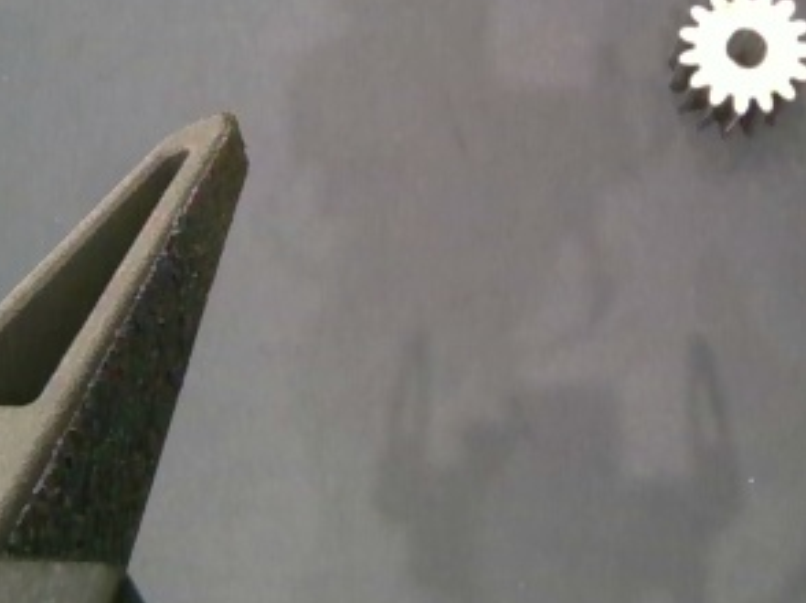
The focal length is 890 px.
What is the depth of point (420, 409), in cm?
34.2
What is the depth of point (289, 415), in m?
0.34
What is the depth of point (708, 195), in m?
0.35
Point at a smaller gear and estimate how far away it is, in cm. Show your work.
Location: (744, 56)
Edge pixels: (684, 30), (792, 84)
Size in the image = sqrt((792 - 684)**2 + (84 - 30)**2) = 121 px
True size ~ 4.5 cm
Depth = focal length * true size / size in the image = 890 * 4.5 / 121 = 33.1 cm
